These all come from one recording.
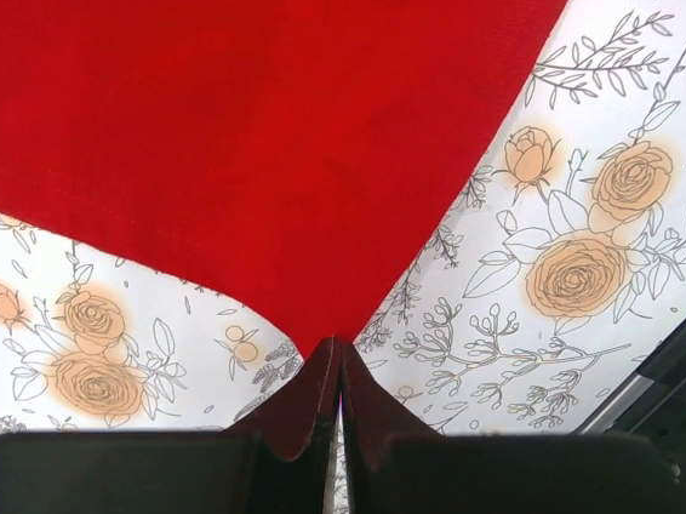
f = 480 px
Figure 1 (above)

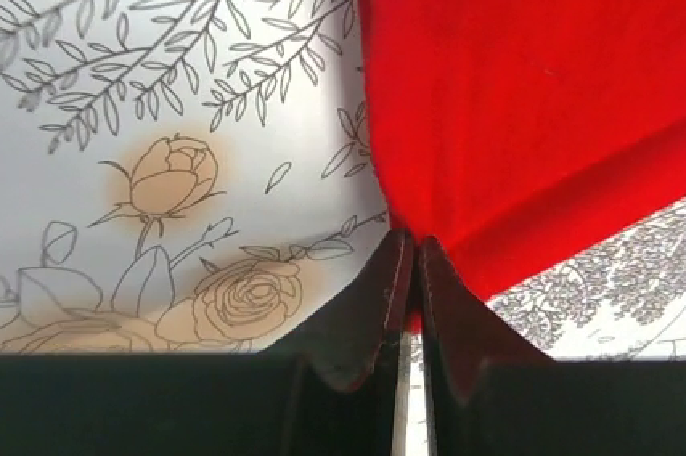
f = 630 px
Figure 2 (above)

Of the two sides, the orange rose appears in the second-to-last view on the right.
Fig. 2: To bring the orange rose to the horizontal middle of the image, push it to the right.
